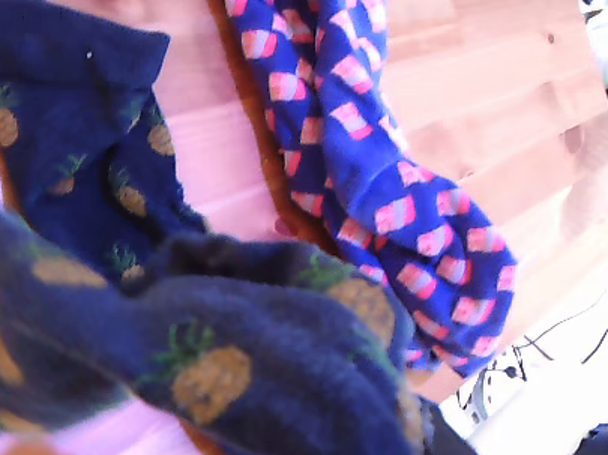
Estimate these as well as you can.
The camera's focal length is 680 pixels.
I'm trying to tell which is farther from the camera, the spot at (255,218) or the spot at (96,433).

the spot at (255,218)

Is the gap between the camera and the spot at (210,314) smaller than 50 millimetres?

no

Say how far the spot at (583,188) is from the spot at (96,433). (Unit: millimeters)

471 millimetres

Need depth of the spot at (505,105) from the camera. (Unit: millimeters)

547 millimetres

